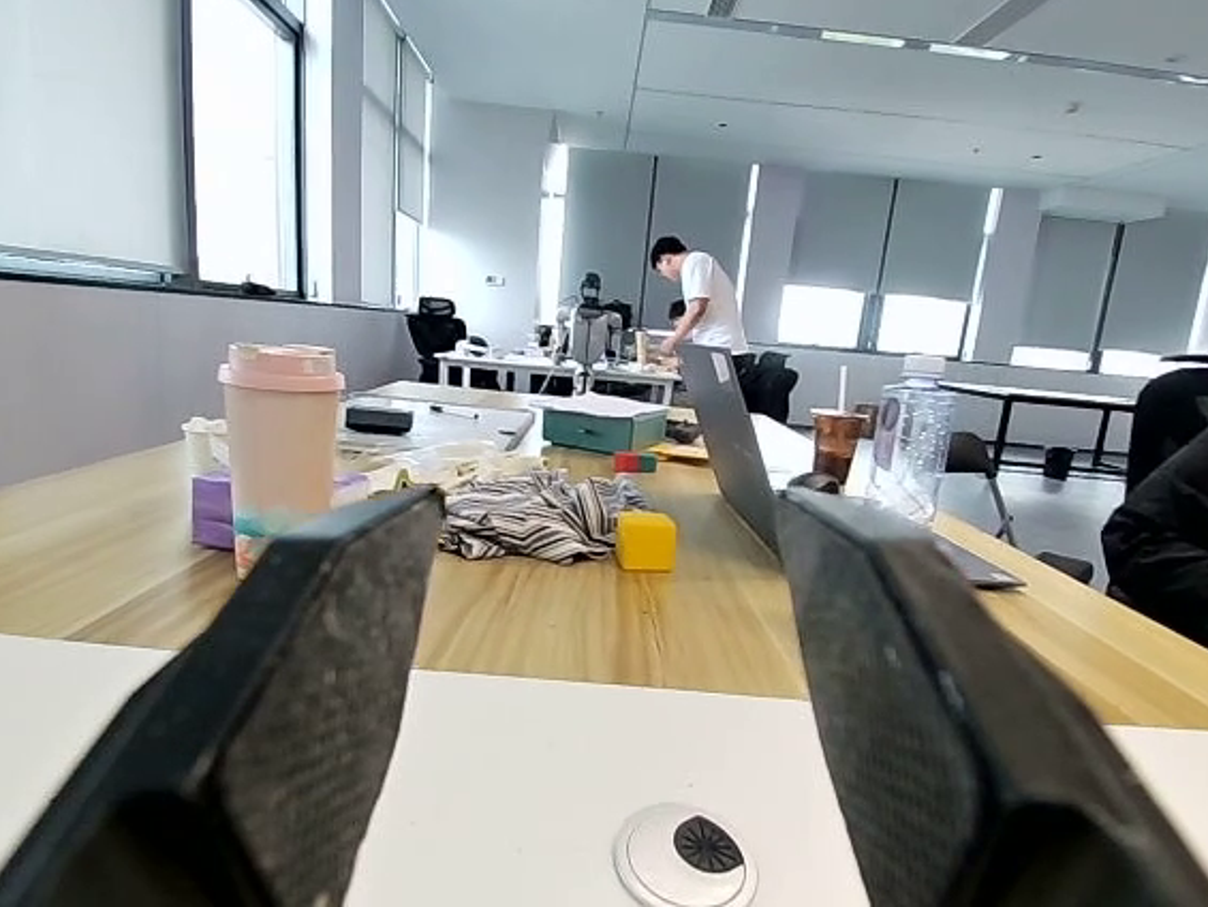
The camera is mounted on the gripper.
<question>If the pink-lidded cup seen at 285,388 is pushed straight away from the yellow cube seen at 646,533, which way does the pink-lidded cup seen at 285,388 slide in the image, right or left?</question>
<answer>Left</answer>
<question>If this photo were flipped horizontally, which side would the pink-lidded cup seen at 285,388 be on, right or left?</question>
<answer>Right</answer>
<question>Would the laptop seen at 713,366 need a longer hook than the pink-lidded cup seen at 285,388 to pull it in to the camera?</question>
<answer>Yes</answer>
